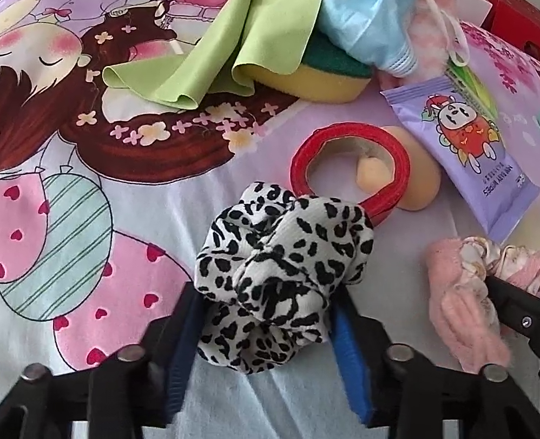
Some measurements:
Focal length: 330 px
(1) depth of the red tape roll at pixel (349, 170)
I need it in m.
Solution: 0.173 m, roughly.
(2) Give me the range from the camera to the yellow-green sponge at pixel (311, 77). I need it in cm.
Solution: Looks like 17.2 cm.
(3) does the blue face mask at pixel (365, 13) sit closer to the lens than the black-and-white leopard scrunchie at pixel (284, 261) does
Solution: no
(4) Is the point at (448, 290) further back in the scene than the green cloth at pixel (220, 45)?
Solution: no
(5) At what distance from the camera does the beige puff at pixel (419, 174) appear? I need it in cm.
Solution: Somewhere near 16.3 cm.
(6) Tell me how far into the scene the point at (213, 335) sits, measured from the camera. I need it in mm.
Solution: Somewhere near 111 mm.
